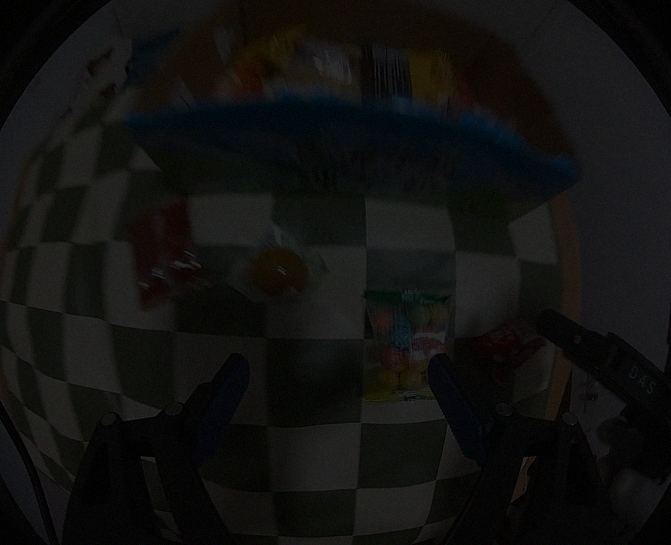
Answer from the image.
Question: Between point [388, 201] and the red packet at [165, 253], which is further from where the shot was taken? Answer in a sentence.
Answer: From the camera's viewpoint, the farther of the red packet at [165, 253] and point [388, 201] is point [388, 201].

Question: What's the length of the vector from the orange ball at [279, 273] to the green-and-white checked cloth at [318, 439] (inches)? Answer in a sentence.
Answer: Measured point to point, the orange ball at [279, 273] and the green-and-white checked cloth at [318, 439] are 5.0 inches apart.

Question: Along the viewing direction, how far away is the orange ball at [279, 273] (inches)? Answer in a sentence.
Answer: The orange ball at [279, 273] sits 6.5 inches from the camera.

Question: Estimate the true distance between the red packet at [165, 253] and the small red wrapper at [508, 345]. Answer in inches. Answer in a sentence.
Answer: A straight line from the red packet at [165, 253] to the small red wrapper at [508, 345] would be 11.1 inches long.

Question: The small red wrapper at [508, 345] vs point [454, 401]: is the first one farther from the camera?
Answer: Yes.

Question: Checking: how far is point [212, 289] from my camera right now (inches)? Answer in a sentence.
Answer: The distance from the camera to point [212, 289] is 6.7 inches.

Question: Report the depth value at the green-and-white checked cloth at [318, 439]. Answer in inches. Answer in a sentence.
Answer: The estimated depth of the green-and-white checked cloth at [318, 439] from the camera is 6.7 inches.

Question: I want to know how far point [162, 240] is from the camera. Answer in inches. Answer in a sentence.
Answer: The estimated depth of point [162, 240] from the camera is 6.5 inches.

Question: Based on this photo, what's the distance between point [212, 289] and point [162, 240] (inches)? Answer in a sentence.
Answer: The Euclidean distance from point [212, 289] to point [162, 240] measures 2.3 inches.

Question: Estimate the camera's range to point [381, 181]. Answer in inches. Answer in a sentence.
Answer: Point [381, 181] sits 6.7 inches from the camera.

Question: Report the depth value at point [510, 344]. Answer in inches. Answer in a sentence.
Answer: The depth of point [510, 344] is 6.9 inches.

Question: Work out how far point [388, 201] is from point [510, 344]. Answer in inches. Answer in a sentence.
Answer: From point [388, 201] to point [510, 344] it is 6.2 inches.

